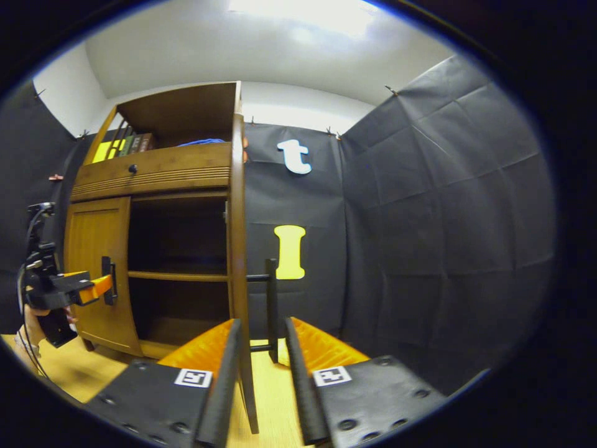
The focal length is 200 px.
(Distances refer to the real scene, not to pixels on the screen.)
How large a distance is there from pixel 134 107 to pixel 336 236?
4.386ft

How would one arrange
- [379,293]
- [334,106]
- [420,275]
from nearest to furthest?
[420,275] → [379,293] → [334,106]

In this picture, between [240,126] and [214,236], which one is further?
[214,236]

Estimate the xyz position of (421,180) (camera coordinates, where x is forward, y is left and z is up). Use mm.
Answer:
(720, -537, 206)

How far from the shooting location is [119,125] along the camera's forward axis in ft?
1.77

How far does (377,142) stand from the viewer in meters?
0.96

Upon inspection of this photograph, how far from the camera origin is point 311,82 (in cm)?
188.3

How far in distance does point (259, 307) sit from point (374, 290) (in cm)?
59.9

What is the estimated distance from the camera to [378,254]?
3.074ft

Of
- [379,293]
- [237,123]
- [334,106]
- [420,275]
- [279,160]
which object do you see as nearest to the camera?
[237,123]

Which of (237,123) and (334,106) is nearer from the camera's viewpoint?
(237,123)

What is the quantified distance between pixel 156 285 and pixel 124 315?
0.37 m

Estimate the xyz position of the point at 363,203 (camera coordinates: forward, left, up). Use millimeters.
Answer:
(1073, -367, 127)

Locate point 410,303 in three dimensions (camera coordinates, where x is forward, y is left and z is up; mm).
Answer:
(700, -502, -370)

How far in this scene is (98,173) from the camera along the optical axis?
1.173 ft

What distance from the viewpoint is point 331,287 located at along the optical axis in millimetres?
1098

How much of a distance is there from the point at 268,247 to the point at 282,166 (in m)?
0.56

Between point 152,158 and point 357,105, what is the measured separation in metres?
2.62

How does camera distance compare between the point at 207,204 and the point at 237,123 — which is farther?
the point at 207,204

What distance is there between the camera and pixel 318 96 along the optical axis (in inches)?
77.65

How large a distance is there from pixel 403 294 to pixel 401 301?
39 mm

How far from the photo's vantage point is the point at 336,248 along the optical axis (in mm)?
1147

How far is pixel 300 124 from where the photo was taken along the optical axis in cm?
135.4
